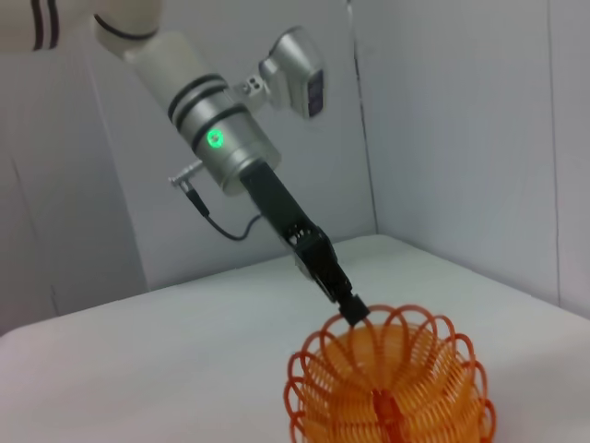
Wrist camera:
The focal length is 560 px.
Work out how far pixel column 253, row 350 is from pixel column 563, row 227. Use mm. 347 millimeters
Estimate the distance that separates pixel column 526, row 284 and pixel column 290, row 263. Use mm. 355 millimeters
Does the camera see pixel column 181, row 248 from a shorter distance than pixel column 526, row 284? no
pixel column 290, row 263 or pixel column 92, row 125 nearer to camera pixel column 290, row 263
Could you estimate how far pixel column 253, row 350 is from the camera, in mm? 606 millimeters
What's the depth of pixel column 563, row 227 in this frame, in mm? 573 millimeters
